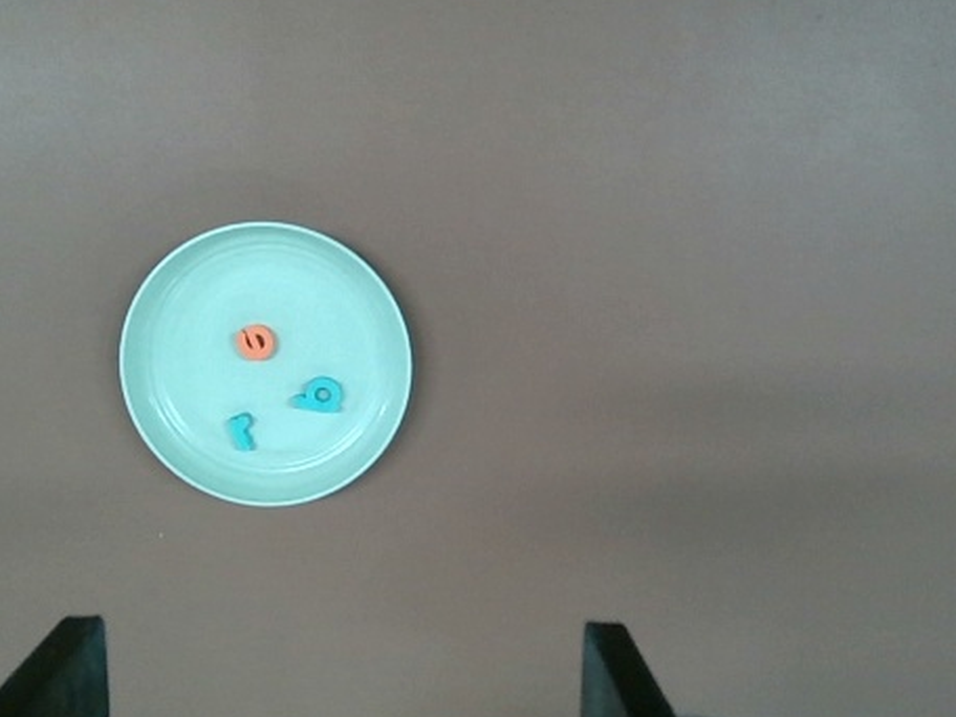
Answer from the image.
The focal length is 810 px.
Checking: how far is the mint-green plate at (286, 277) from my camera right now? 22.1 inches
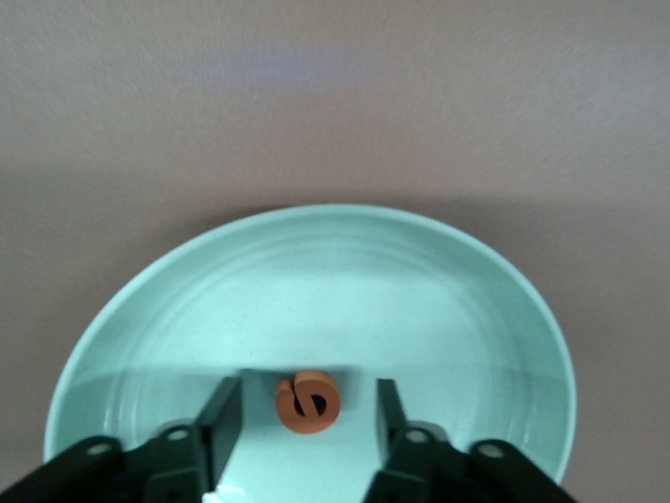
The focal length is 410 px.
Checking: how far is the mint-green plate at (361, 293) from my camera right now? 6.2 inches
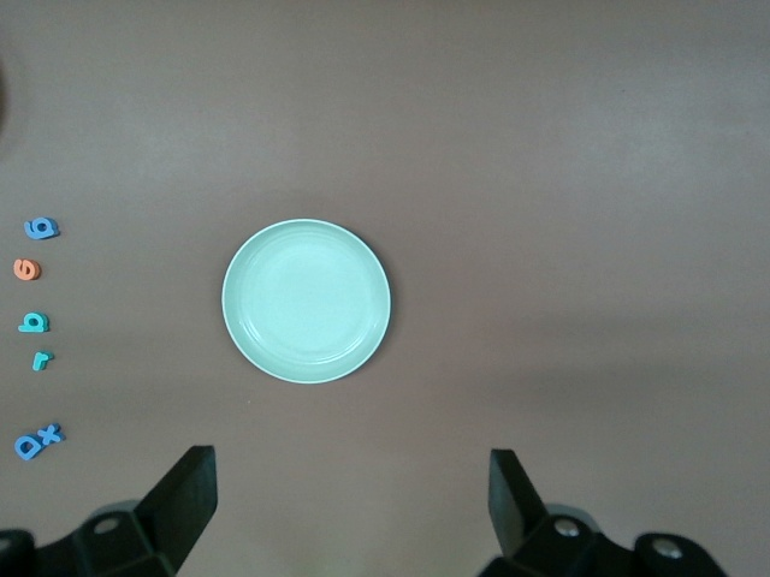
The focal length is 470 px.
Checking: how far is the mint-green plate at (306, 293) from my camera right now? 22.4 inches
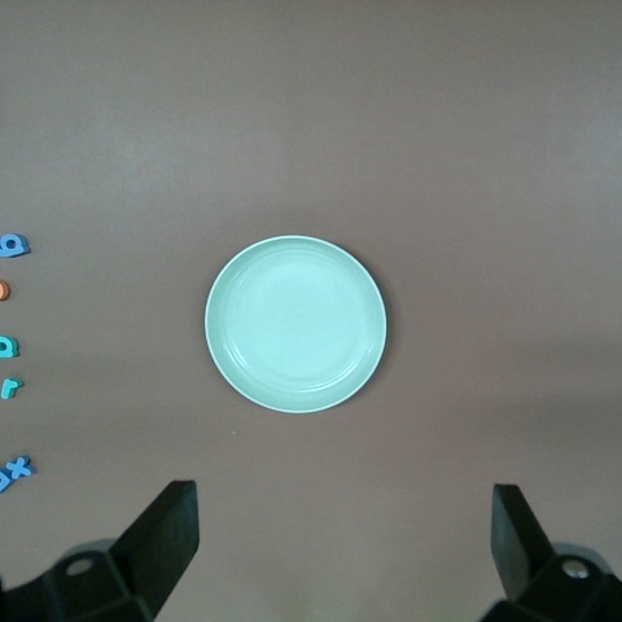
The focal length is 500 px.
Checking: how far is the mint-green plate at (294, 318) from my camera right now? 22.4 inches
